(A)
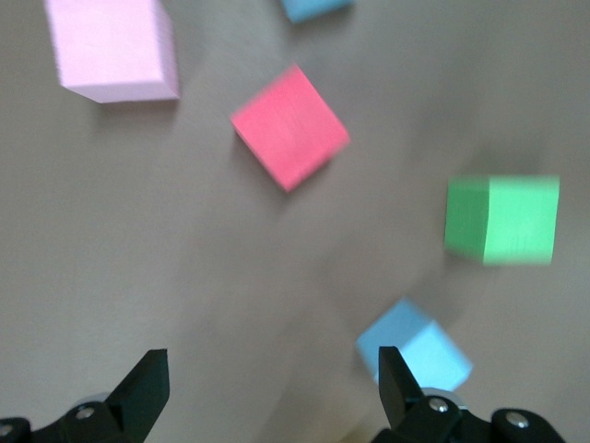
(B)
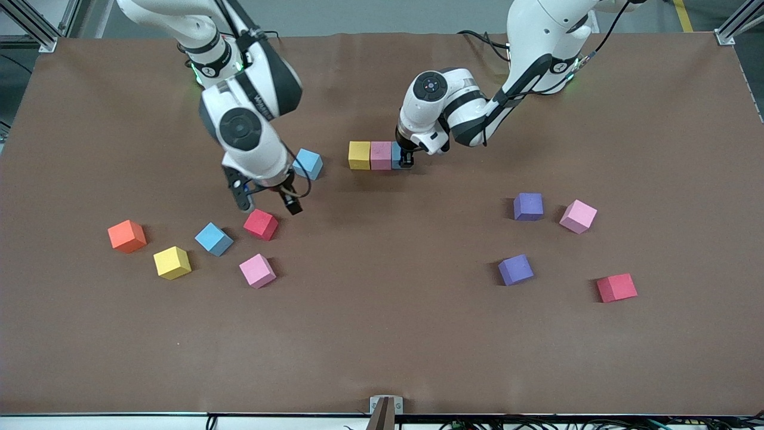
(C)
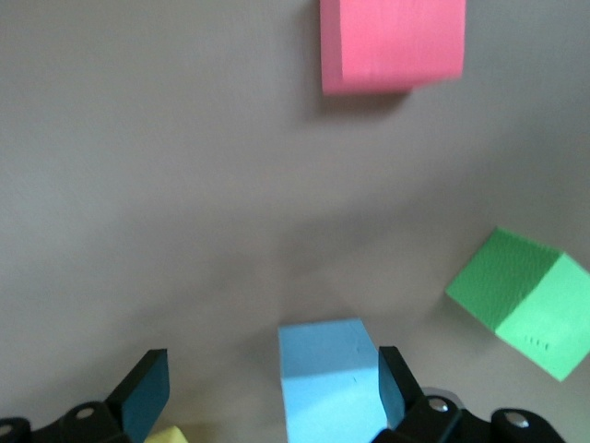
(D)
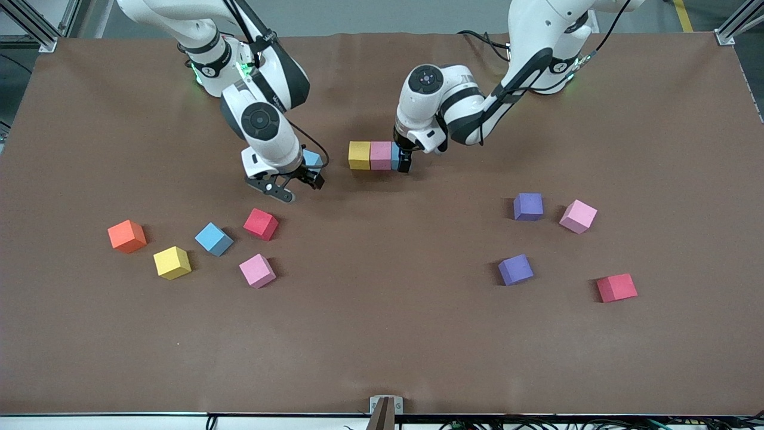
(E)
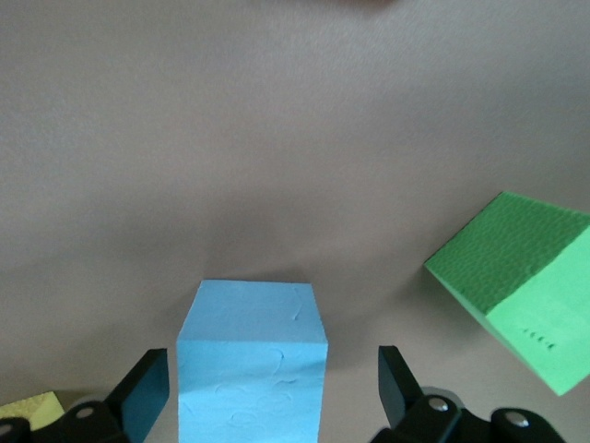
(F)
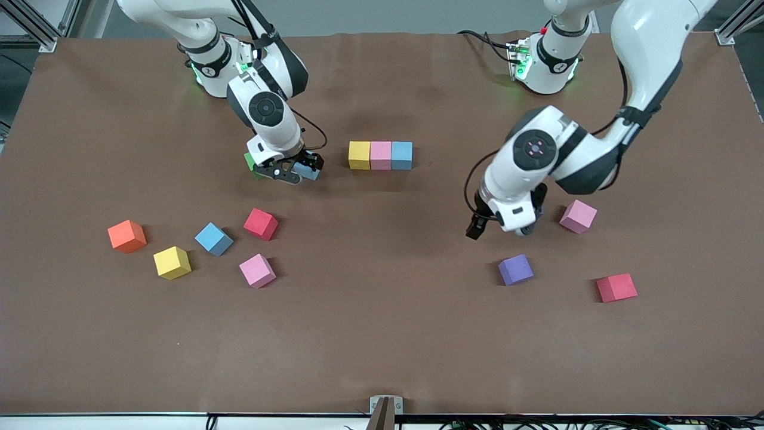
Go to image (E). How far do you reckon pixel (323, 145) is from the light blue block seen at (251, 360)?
About 11 cm, straight-line.
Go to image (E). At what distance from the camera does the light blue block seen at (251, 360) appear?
Somewhere near 14 cm.
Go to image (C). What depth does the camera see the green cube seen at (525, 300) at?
Depth: 20 cm.
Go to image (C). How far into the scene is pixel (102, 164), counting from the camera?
22 cm.
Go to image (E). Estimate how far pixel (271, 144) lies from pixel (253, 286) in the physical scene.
The distance is about 7 cm.
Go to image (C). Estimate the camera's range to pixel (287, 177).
I'd estimate 23 cm.
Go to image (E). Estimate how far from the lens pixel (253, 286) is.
Close to 19 cm.
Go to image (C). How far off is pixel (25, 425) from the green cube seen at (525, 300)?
Close to 23 cm.
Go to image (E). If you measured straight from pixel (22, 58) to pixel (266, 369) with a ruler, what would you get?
approx 17 cm
